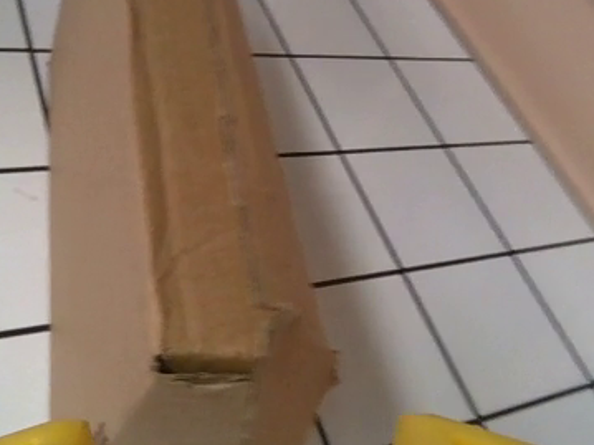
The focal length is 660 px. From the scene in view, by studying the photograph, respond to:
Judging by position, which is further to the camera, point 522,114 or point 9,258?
point 522,114

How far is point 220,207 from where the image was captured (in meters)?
0.183

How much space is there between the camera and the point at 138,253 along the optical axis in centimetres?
17.7

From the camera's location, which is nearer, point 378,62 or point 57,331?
point 57,331

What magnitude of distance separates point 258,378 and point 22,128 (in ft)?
0.905

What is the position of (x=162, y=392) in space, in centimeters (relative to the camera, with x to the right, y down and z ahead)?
(-3.4, 4.3, 16.2)

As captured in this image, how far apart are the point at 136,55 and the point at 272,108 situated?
27.0 centimetres

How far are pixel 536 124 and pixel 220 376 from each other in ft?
1.725

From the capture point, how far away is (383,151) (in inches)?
19.43

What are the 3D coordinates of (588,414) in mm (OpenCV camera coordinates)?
(178, 118, 422)

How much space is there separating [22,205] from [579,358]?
36.3cm

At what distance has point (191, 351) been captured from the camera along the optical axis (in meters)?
0.156

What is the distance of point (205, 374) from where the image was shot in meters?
0.161

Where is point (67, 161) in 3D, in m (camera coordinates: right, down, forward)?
(-0.112, -0.030, 0.308)

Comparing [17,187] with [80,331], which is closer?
[80,331]

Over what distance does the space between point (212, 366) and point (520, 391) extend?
0.992ft

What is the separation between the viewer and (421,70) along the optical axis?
0.580 metres

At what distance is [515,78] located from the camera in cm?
63.1

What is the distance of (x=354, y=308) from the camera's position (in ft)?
1.301

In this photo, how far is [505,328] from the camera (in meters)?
0.436

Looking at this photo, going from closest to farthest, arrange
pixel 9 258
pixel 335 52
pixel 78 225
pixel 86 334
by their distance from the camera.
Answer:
pixel 86 334 → pixel 78 225 → pixel 9 258 → pixel 335 52

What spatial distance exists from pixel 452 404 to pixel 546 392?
2.86 inches

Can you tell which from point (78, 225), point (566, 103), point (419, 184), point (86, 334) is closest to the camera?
point (86, 334)
